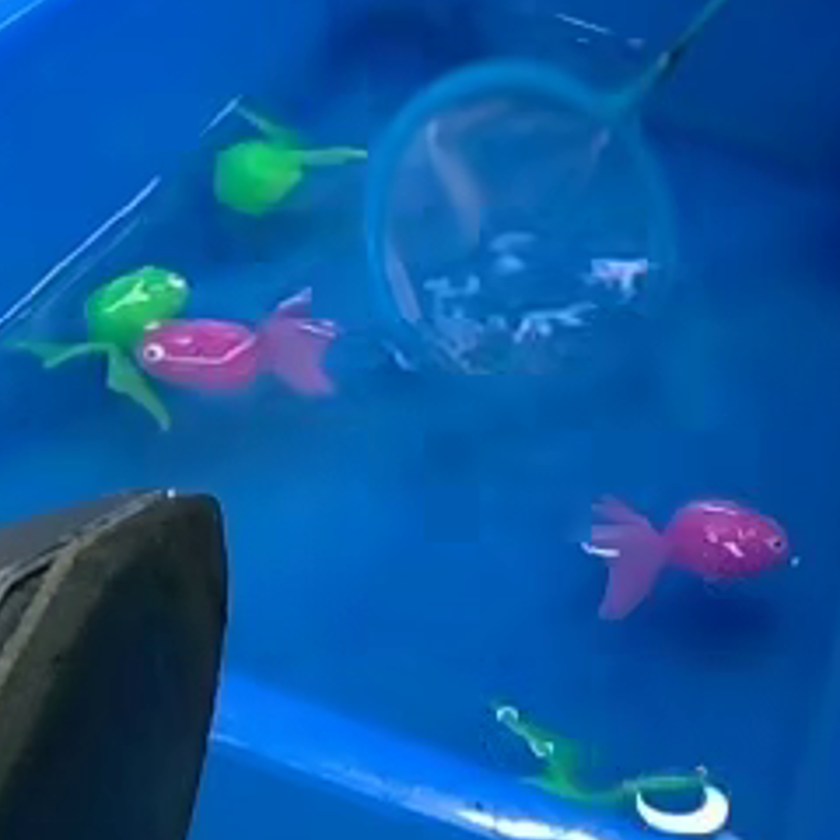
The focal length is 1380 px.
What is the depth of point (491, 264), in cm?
30.4
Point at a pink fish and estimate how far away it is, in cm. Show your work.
Pixel: (208, 355)
Edge pixels: (141, 343), (330, 343)
Apparent size = 330 - 141 = 189 px
True size: about 3.7 cm
Distance = focal length * true size / apparent size = 1380 * 3.7 / 189 = 27.0 cm
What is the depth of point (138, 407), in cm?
26.5
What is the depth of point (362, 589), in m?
0.246
